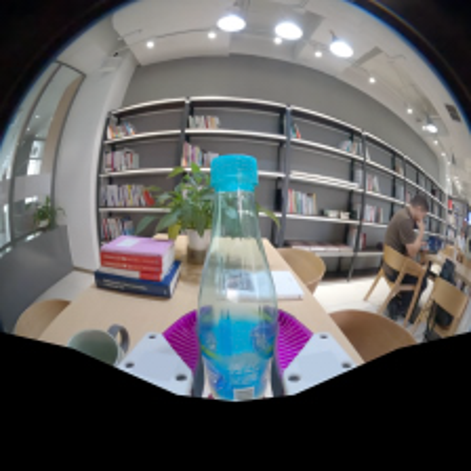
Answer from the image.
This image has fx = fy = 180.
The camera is 277 millimeters above the tabletop.
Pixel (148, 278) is 51 millimeters above the tabletop.
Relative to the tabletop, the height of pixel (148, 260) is 101 millimeters.
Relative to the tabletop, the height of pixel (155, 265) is 88 millimeters.
